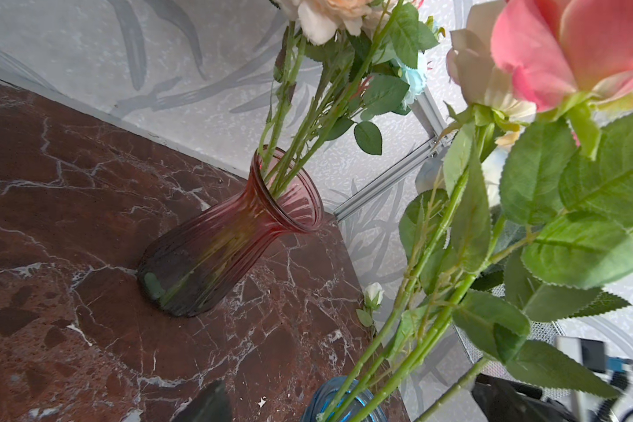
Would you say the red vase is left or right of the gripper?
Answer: Left
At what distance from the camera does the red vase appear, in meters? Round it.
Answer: 0.31 meters
